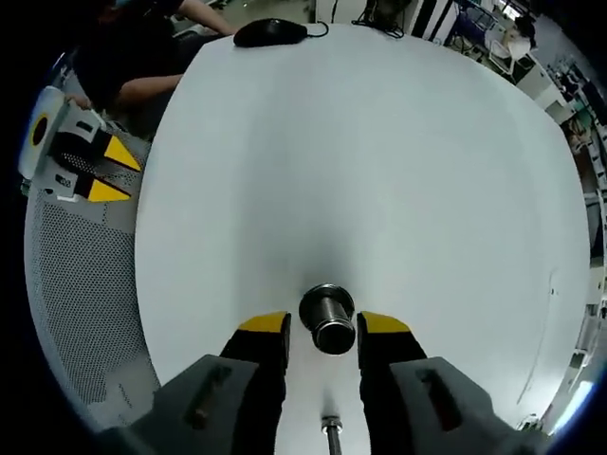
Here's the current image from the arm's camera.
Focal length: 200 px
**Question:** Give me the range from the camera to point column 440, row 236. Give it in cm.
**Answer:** 15.0 centimeters

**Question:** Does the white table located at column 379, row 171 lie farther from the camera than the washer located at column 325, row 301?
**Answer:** yes

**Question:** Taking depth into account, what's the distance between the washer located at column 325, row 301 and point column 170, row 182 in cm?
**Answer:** 18.2 centimeters

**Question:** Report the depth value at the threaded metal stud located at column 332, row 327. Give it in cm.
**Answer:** 7.9 centimeters

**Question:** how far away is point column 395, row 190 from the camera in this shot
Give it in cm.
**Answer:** 15.7 centimeters

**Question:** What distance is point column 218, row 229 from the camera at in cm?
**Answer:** 15.1 centimeters

